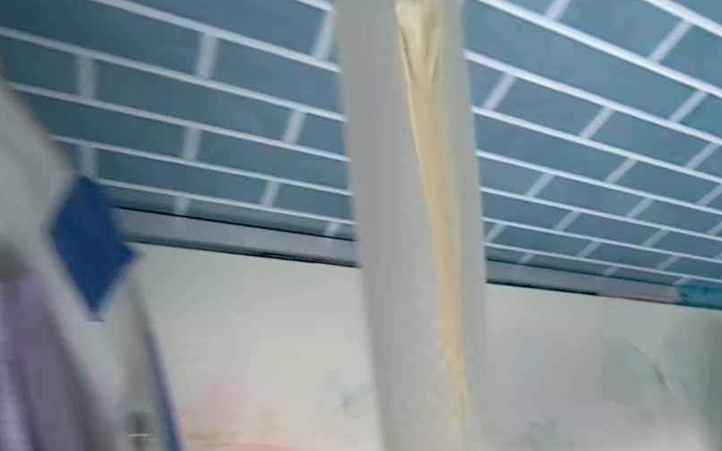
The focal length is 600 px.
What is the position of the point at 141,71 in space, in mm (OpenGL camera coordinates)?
(-127, 85, -427)

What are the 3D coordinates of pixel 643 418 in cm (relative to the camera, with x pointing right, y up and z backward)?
(30.0, -19.3, -57.9)

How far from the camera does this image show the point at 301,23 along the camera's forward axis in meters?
0.398

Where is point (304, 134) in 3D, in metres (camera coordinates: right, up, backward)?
(-0.035, 0.059, -0.475)

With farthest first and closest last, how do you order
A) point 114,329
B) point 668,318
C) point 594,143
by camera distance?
point 668,318
point 594,143
point 114,329

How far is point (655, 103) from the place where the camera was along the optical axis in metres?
0.449

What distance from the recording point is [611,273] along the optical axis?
0.675 metres

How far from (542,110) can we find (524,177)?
0.081 m

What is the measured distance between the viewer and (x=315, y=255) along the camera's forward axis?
55.7cm

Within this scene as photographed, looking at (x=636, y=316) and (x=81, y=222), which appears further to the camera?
(x=636, y=316)

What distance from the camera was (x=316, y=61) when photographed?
1.382ft

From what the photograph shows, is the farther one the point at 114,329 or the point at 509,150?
the point at 509,150

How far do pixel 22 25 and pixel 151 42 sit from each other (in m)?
0.063

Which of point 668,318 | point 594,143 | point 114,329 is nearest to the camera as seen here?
point 114,329

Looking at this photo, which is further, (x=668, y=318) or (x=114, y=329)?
(x=668, y=318)

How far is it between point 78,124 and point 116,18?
0.308 ft

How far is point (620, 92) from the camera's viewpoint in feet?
1.443

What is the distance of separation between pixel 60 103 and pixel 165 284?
12.8 cm

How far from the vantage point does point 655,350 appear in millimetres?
629

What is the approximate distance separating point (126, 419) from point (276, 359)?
257 millimetres

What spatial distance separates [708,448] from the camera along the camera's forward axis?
59.2cm

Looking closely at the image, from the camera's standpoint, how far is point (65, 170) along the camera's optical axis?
0.261m

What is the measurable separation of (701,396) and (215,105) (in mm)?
578
